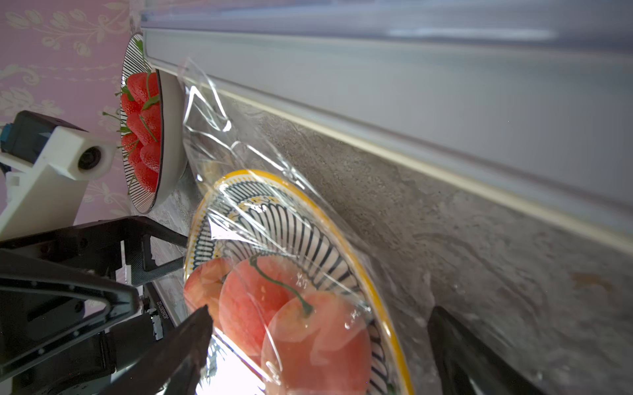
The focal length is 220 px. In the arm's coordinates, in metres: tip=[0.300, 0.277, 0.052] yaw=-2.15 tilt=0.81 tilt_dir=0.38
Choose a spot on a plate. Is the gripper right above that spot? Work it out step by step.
Plate: pixel (302, 229)
Spot straight below the gripper: (318, 320)
Offset right in the image ≈ -0.029 m
Offset up in the image ≈ 0.030 m
Image right, in the arm's axes = (cos(yaw), sin(yaw)) = (cos(-2.15), sin(-2.15)) = (-0.547, -0.837)
Image up, in the arm's axes = (-sin(yaw), cos(yaw)) = (0.837, -0.547)
Move = offset right × image right + offset up × image up = -0.029 × (-0.547, -0.837) + 0.030 × (0.837, -0.547) = (0.041, 0.008) m
Target = tip + move = (0.300, 0.277) + (0.041, 0.008) = (0.341, 0.285) m
Length of the move = √(0.041² + 0.008²) = 0.042 m
Lined up (within 0.02 m)? 0.042 ≥ 0.02, so no
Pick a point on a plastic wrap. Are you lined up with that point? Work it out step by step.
Plastic wrap: pixel (264, 349)
Spot straight below the gripper: (318, 320)
Offset right in the image ≈ -0.016 m
Offset up in the image ≈ -0.010 m
Image right, in the arm's axes = (cos(yaw), sin(yaw)) = (cos(-2.15), sin(-2.15)) = (-0.547, -0.837)
Image up, in the arm's axes = (-sin(yaw), cos(yaw)) = (0.837, -0.547)
Move = offset right × image right + offset up × image up = -0.016 × (-0.547, -0.837) + (-0.010) × (0.837, -0.547) = (0.000, 0.019) m
Target = tip + move = (0.300, 0.277) + (0.000, 0.019) = (0.300, 0.296) m
Length of the move = √(0.000² + 0.019²) = 0.019 m
Lined up (within 0.02 m)? 0.019 < 0.02, so yes
